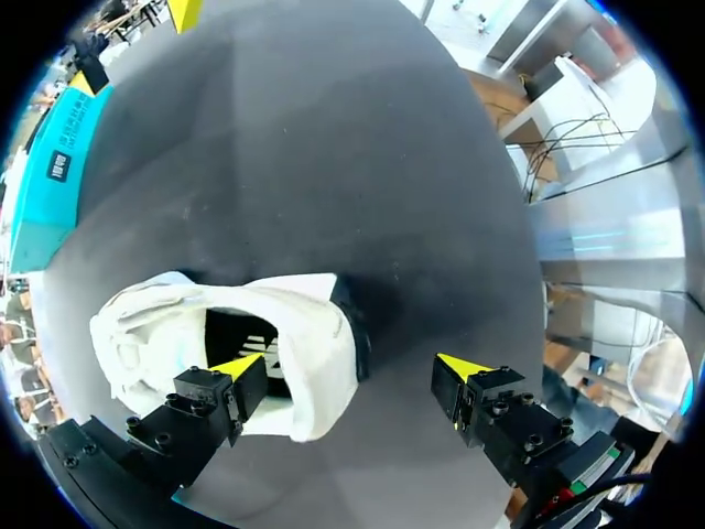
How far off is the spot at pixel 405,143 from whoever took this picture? about 19.8 centimetres
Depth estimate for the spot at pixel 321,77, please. about 19.4 centimetres
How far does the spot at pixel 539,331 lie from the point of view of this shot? about 20.7 centimetres
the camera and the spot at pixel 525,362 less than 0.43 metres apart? yes
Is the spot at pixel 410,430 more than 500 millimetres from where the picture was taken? no
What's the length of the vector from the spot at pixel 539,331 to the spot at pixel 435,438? about 17.6 centimetres
